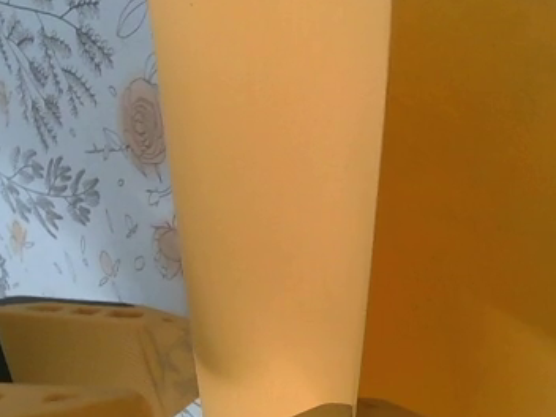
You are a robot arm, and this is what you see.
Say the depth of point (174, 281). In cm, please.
Roughly 19.9 centimetres

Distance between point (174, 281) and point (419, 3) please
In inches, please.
Roughly 4.8 inches

